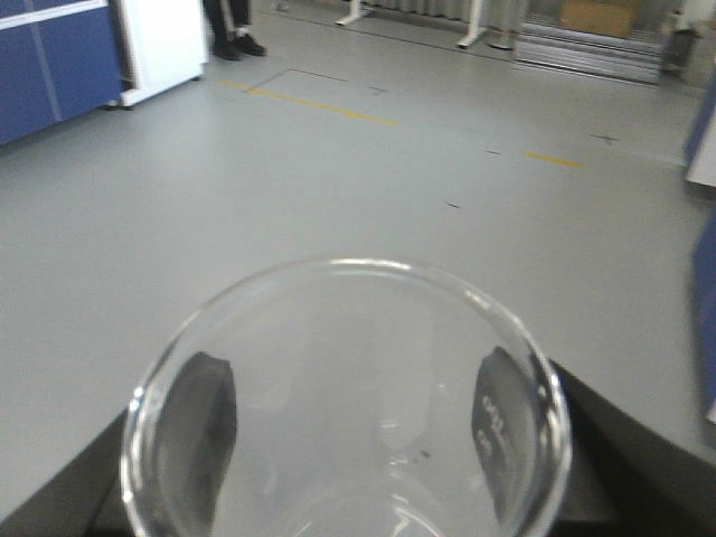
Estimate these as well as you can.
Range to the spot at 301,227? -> 209 centimeters.
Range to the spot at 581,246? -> 213 centimeters.
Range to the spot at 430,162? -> 261 centimeters.
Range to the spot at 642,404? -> 152 centimeters.
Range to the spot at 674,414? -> 149 centimeters.
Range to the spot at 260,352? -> 15 centimeters.
